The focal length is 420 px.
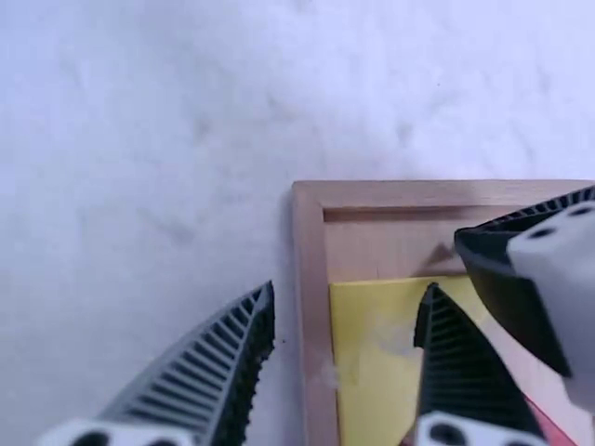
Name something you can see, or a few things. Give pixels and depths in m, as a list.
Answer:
- yellow triangle (371, 373): 0.144 m
- tray (310, 280): 0.145 m

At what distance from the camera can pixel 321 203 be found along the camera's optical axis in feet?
0.493

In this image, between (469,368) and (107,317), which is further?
(107,317)

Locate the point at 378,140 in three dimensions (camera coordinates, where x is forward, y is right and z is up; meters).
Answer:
(0.162, 0.031, 0.033)

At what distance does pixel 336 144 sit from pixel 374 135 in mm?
16

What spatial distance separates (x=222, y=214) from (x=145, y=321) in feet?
0.140

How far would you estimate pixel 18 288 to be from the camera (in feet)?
0.429

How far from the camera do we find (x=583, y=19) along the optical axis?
193mm

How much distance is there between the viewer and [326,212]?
0.151 meters

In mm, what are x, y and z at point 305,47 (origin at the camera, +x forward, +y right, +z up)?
(164, 3, 69)

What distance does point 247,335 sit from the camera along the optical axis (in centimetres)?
10.4

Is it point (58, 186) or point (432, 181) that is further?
point (432, 181)

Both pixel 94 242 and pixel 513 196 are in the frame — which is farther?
pixel 513 196

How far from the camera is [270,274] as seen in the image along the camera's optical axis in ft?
0.476

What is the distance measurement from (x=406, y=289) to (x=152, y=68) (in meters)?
0.122

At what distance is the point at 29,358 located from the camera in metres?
0.127

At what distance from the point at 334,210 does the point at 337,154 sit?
0.023 metres

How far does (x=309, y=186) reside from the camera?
0.151m
